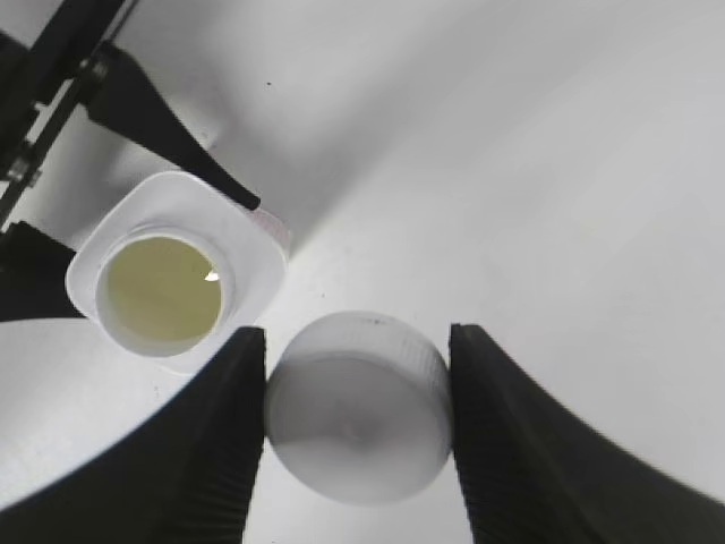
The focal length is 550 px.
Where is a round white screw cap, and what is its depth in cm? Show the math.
Pixel: (359, 406)
Edges: (358, 312), (358, 504)
Size in the image = 504 - 312 = 192 px
Physical size ≈ 3.9 cm
Distance from the camera = focal length · physical size / size in the image = 550 · 3.9 / 192 = 11.2 cm
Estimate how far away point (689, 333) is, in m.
0.288
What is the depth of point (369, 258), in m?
0.274
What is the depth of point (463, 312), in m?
0.281
